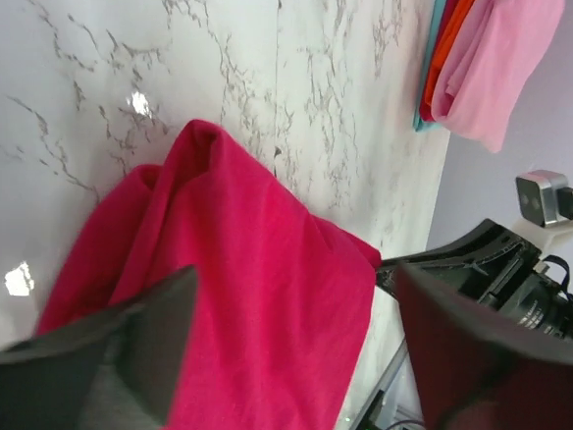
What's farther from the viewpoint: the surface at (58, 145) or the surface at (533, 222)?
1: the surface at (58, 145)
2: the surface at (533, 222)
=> 2
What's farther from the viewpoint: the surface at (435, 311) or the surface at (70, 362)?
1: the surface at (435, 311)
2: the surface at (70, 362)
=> 1
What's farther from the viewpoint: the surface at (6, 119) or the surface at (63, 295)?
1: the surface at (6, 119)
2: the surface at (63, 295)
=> 2
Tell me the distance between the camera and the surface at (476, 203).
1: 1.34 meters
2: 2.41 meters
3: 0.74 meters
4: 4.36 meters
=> 3
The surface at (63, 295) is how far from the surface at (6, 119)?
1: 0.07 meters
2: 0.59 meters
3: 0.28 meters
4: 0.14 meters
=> 1
